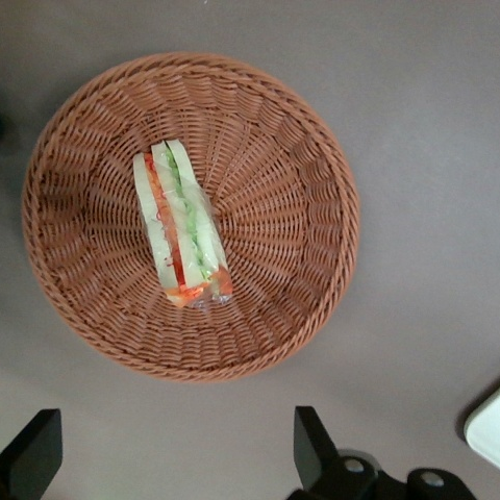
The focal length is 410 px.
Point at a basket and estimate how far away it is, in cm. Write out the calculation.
Pixel: (316, 157)
Endpoints: (70, 97), (310, 338)
Apparent span = sqrt((310 - 70)^2 + (338 - 97)^2) = 340 px
Actual span ≈ 29.1 cm
Distance = focal length * actual span / apparent span = 410 * 29.1 / 340 = 35.1 cm
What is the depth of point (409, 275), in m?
0.415
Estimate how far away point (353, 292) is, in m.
0.422
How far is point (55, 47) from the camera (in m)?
0.360
